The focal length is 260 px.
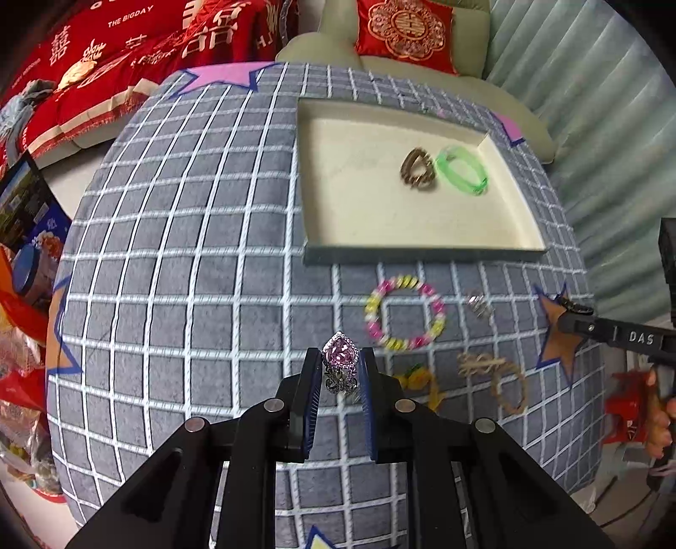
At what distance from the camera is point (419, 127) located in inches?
11.94

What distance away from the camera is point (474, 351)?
0.711 ft

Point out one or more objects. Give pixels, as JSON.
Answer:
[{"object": "pink heart-stone ring", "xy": [340, 352]}]

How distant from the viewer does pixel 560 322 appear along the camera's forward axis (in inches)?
6.92

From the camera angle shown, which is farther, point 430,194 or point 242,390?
point 430,194

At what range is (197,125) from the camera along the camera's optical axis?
0.248 m

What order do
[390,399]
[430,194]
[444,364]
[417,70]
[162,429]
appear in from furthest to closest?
1. [417,70]
2. [430,194]
3. [444,364]
4. [162,429]
5. [390,399]

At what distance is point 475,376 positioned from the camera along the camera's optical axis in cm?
20.9

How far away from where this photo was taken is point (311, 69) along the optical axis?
338mm

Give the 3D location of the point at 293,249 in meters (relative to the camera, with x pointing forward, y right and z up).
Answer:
(0.215, -0.040, 0.033)

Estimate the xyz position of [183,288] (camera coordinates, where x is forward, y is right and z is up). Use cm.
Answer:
(18.6, -12.9, 0.1)

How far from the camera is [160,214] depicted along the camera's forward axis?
0.661 ft

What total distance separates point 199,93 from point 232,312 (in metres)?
0.357

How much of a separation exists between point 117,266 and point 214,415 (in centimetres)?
16.3

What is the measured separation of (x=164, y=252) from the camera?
192 mm

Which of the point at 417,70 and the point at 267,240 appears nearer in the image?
the point at 267,240

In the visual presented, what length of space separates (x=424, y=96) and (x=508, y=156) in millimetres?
189

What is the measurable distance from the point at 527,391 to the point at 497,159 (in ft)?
1.044
